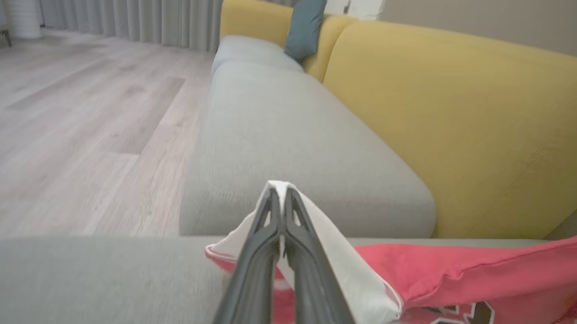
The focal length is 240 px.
Input: Which sits further from the lens, the spot at 472,159 or the spot at 178,61?
Output: Farther: the spot at 178,61
Input: What distance is the spot at 221,139 from the camera at?
Output: About 53.4 cm from the camera.
Input: Determine the distance from the spot at 107,161 to the spot at 472,159.
Output: Roughly 118.3 cm.
Input: Report the depth value at the spot at 32,97.
Output: I'd estimate 119.6 cm.
Input: Which object has the greater depth, the spot at 478,152 or the spot at 107,161?
Output: The more distant is the spot at 107,161.
Input: What's the depth to the spot at 26,249?
Output: It's roughly 22.6 cm from the lens.
Input: Please determine how far apart the spot at 178,61 and the spot at 32,97 are.
Output: roughly 143.8 cm
